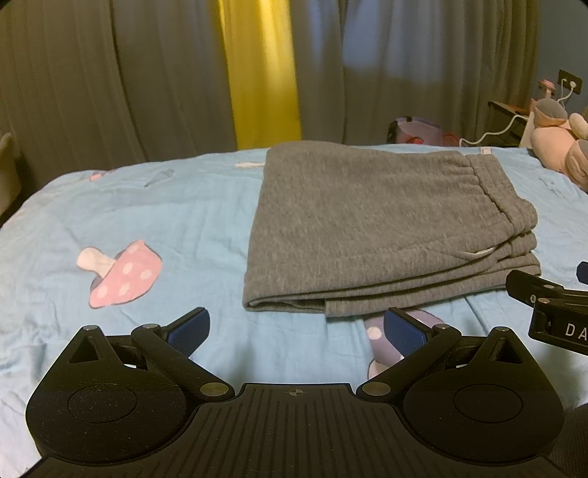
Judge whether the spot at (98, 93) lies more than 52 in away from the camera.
no
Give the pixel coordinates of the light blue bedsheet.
(146, 220)
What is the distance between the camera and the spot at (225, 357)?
8.6 in
